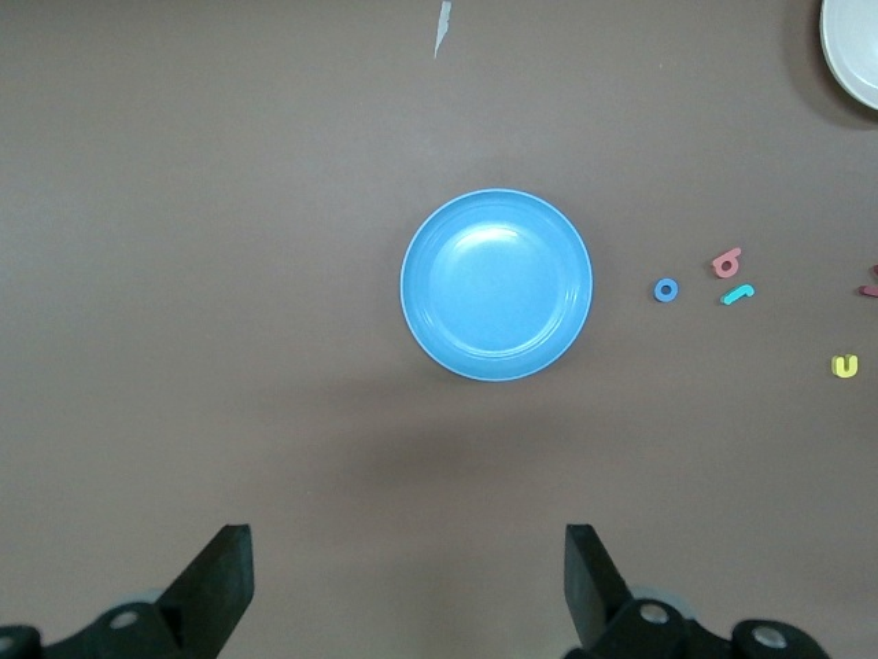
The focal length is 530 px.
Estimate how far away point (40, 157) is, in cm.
55.1
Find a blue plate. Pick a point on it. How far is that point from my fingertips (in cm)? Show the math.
Where the fingertips would meet: pixel (409, 536), depth ≈ 16.4 cm
Blue plate: pixel (495, 282), depth ≈ 56.5 cm
Ahead = object depth - fingertip depth = 56.5 - 16.4 = 40.1 cm
Right of the fingertips ≈ 6.6 cm
Down from the fingertips ≈ -11.9 cm
Straight-line distance = √(ahead² + right² + down²) = √(40.1² + 6.6² + (-11.9)²) = 42.3 cm
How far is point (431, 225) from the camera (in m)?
0.543
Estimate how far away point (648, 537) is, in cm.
61.5
